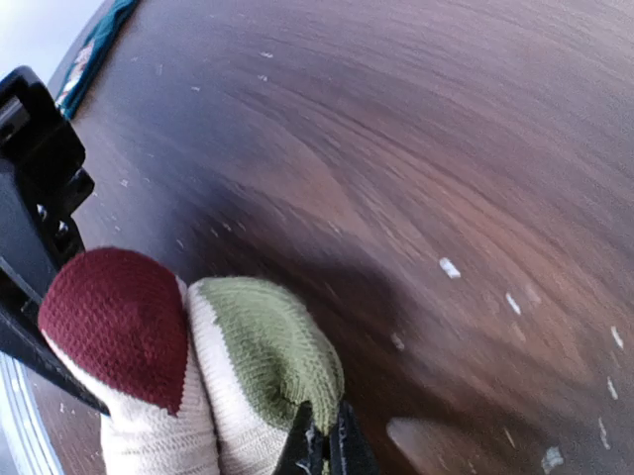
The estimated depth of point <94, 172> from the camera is 205 millimetres.
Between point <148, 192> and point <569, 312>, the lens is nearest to point <569, 312>.
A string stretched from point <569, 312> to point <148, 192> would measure 192 millimetres.
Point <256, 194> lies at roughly 130 millimetres from the camera.
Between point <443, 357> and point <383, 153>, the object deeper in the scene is point <383, 153>.
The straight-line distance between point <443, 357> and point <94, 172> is 247 millimetres.
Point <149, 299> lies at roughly 87 millimetres from the camera.
